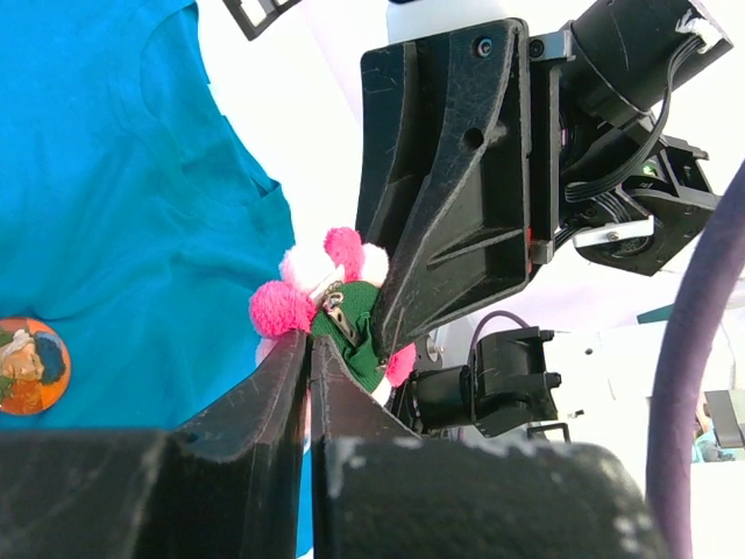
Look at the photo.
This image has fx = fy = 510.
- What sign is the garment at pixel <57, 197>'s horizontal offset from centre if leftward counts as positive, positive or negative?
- positive
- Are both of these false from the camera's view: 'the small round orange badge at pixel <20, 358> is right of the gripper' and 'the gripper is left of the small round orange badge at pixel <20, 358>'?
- yes
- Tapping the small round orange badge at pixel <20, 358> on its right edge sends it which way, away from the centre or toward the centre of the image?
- away from the centre
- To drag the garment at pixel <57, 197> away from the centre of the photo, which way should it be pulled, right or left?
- left
